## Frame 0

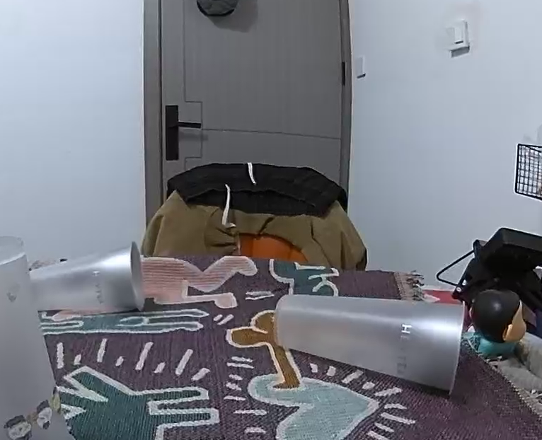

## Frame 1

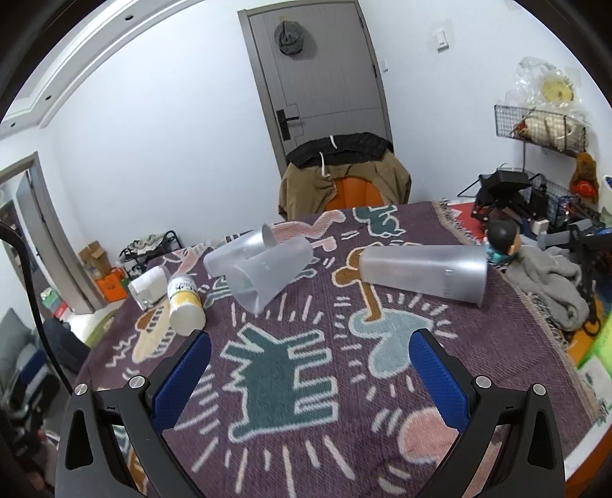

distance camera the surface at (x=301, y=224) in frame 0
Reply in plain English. From the lens, the surface at (x=301, y=224) in frame 0 is about 1.181 m away.
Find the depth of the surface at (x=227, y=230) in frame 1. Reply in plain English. The z-distance from the camera to the surface at (x=227, y=230) in frame 1 is 1.858 m.
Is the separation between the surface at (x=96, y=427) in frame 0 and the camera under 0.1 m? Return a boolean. False
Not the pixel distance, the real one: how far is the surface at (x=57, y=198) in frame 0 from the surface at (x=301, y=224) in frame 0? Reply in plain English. The vector from the surface at (x=57, y=198) in frame 0 to the surface at (x=301, y=224) in frame 0 has a length of 1.127 m.
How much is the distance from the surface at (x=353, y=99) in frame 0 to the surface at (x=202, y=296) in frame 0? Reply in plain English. Measured point to point, the surface at (x=353, y=99) in frame 0 and the surface at (x=202, y=296) in frame 0 are 1.556 m apart.
